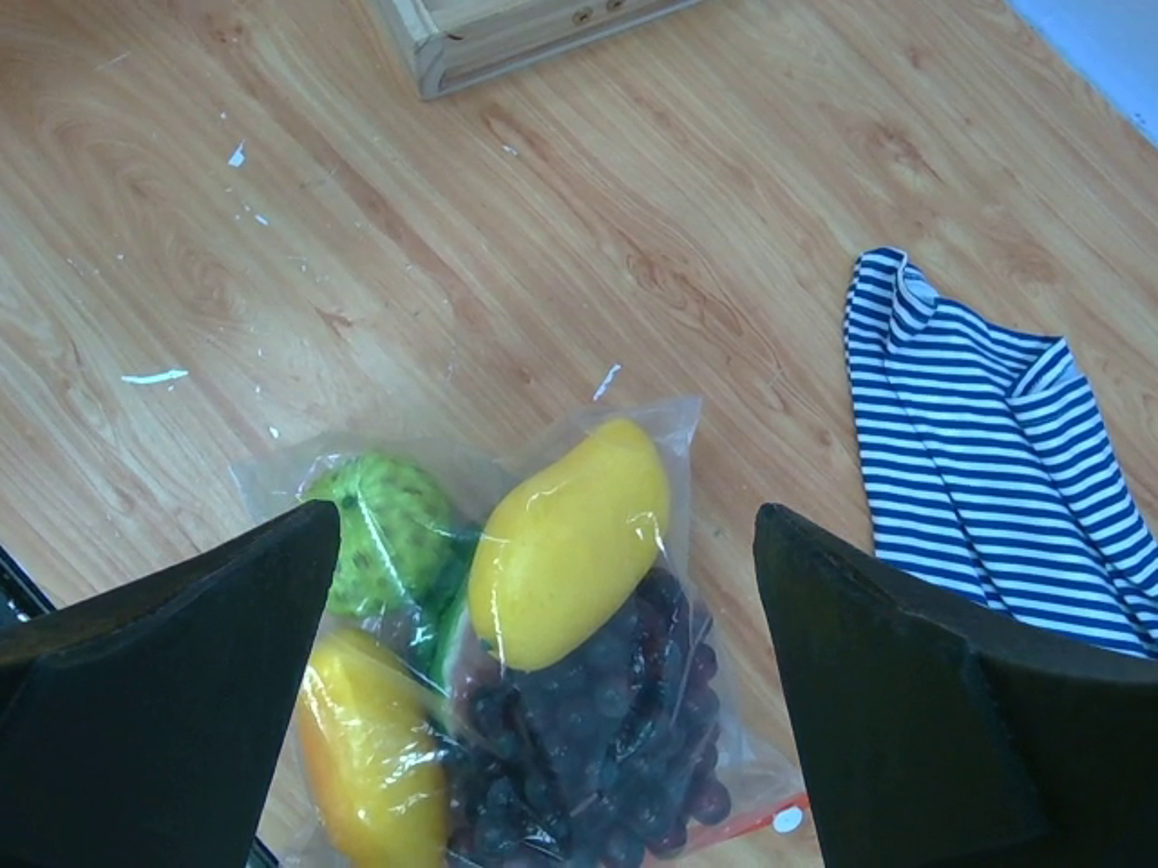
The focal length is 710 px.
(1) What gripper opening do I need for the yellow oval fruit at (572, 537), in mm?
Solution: 65 millimeters
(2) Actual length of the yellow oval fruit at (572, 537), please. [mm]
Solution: 111 millimeters.
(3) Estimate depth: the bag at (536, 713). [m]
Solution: It's 0.286 meters away.
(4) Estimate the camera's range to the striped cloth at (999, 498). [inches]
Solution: Its depth is about 15.9 inches.
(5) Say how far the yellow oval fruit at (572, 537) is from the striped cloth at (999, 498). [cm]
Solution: Roughly 27.3 centimeters in a straight line.
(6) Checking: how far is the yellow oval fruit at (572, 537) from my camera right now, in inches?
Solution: Roughly 11.2 inches.
